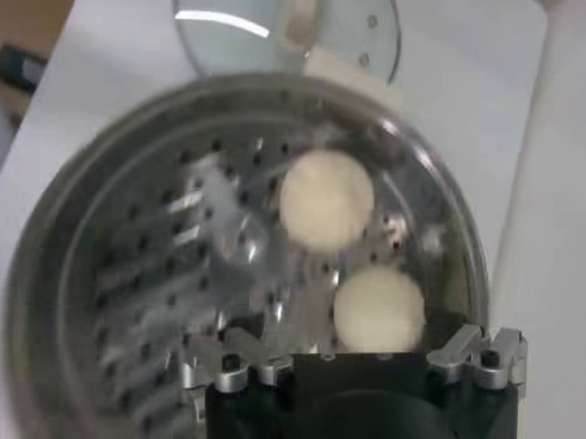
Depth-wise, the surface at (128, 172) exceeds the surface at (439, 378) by 0.133 m.
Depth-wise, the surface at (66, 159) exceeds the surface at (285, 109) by 0.137 m.
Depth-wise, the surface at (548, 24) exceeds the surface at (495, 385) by 0.454 m.
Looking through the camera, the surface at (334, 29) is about 0.499 m away.
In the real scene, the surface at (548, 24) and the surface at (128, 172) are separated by 0.669 m, point to point.
